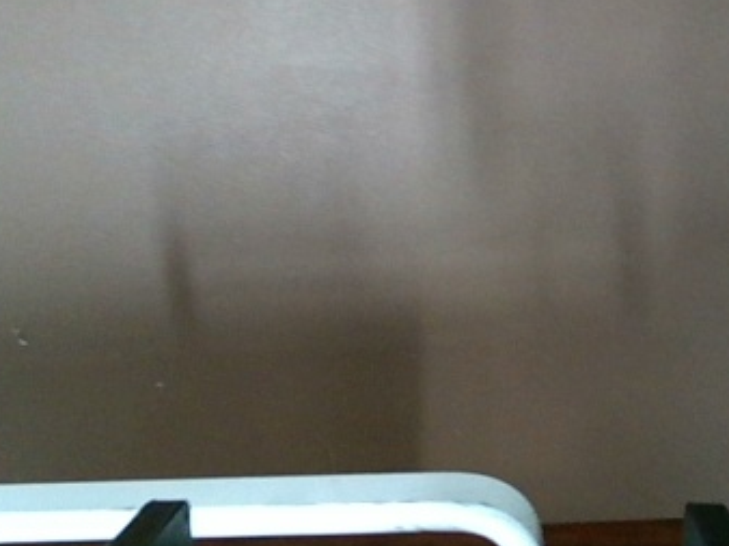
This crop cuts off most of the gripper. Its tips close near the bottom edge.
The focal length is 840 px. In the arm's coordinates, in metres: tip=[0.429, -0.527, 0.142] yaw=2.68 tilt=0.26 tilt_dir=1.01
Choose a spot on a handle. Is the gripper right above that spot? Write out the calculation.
Handle: at (313, 506)
Going straight down, the gripper lands at: (473, 243)
Offset right in the image ≈ -0.030 m
Offset up in the image ≈ -0.009 m
Image right, in the arm's axes = (cos(yaw), sin(yaw)) = (cos(2.68), sin(2.68)) = (-0.895, 0.445)
Image up, in the arm's axes = (-sin(yaw), cos(yaw)) = (-0.445, -0.895)
Move = offset right · image right + offset up · image up = -0.030 · (-0.895, 0.445) + (-0.009) · (-0.445, -0.895) = (0.031, -0.005) m
New position = tip + move = (0.429, -0.527) + (0.031, -0.005) = (0.460, -0.532) m
Length of the move = √(0.031² + (-0.005)²) = 0.031 m
Lined up (within 0.02 m)? 0.031 ≥ 0.02, so no
